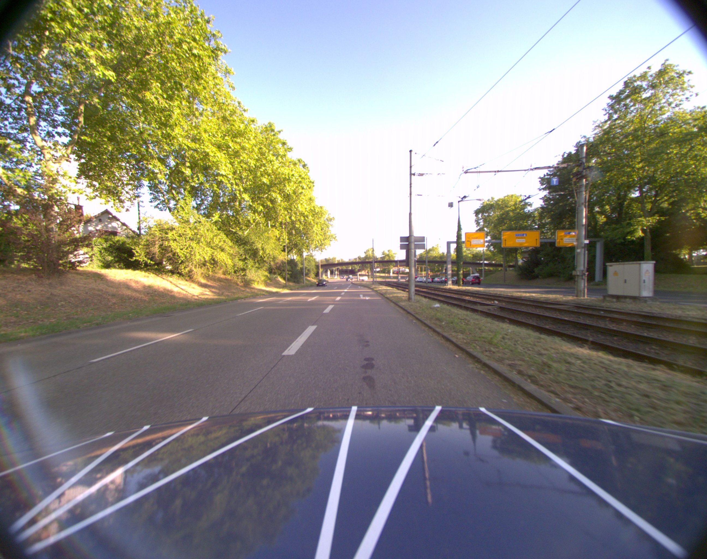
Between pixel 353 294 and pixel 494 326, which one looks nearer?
pixel 494 326

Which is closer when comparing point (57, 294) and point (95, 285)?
point (57, 294)

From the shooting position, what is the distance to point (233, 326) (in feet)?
29.6

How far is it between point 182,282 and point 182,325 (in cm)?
1316

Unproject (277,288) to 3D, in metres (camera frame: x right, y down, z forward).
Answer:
(-10.69, 0.82, 34.41)

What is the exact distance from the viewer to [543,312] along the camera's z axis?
418 inches

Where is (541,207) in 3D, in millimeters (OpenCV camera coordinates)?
(36772, -14664, 49077)

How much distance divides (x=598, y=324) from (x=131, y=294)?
2195cm

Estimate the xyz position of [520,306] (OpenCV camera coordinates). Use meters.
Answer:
(8.43, 1.23, 12.67)

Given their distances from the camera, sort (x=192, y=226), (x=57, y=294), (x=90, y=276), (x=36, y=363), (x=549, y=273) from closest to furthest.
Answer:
(x=36, y=363), (x=57, y=294), (x=90, y=276), (x=192, y=226), (x=549, y=273)

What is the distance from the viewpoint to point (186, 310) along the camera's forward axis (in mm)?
13320

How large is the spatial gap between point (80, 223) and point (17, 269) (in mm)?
4178

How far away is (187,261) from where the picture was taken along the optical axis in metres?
18.1

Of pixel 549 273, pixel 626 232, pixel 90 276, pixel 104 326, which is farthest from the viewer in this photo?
pixel 549 273

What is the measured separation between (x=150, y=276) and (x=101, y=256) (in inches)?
226

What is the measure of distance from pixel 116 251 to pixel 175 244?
24.6 feet

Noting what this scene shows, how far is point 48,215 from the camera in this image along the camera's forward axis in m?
11.6

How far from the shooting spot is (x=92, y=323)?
9.33m

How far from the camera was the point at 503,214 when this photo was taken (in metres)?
50.3

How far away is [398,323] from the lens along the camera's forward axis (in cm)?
861

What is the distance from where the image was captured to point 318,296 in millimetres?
22093

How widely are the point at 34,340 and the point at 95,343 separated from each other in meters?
1.82
